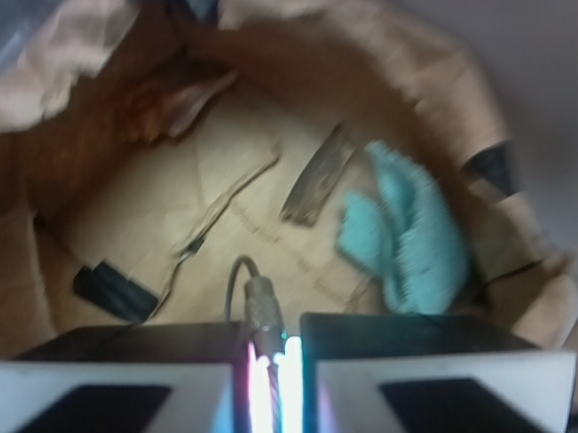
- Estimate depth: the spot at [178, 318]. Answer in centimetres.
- 20.5cm
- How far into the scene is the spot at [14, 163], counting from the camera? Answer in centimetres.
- 14.1cm
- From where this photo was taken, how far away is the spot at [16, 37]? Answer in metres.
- 0.304m
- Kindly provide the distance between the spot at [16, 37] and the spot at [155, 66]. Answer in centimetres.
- 25.0cm
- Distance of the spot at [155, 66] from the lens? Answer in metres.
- 0.201m
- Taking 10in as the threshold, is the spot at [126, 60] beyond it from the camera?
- no
